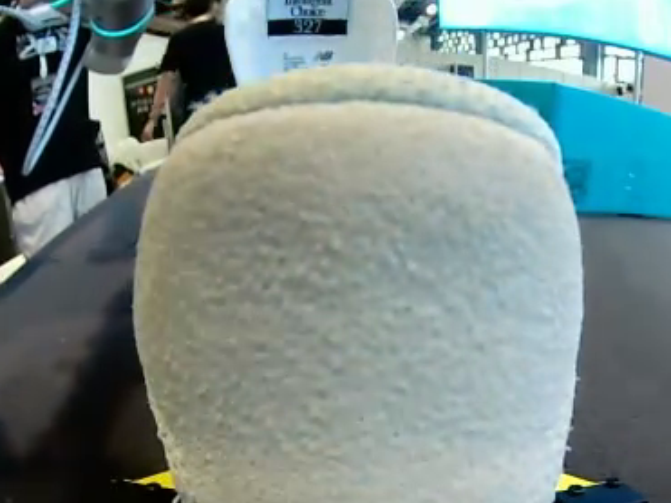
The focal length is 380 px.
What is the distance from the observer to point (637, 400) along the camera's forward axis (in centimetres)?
12.8

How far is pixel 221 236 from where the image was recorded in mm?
47

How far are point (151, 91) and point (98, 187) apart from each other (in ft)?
13.942

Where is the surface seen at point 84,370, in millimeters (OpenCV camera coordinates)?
(-153, 62, 185)

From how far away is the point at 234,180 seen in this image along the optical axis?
47 millimetres

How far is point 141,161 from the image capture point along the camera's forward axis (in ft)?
12.782

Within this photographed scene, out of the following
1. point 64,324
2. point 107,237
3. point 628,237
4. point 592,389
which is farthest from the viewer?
point 107,237

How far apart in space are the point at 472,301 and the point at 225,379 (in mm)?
34

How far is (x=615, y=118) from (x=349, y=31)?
33.5cm

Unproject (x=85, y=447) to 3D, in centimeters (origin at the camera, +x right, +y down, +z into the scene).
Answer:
(-12.0, 8.3, 13.2)

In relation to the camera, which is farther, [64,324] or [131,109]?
[131,109]

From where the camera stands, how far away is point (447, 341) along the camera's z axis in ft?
0.149

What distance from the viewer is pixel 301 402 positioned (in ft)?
0.151

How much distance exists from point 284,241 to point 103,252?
403 mm

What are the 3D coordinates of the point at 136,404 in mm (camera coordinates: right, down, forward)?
(-100, 69, 158)

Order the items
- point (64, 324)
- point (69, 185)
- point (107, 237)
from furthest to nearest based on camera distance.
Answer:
point (69, 185) > point (107, 237) > point (64, 324)

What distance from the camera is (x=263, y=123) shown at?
0.048m

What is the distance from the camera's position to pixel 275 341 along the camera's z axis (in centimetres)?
4.6

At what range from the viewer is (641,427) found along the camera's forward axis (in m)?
0.113

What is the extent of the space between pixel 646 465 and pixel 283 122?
17.0 centimetres

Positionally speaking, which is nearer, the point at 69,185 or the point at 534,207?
the point at 534,207

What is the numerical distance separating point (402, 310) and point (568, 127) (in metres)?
0.380
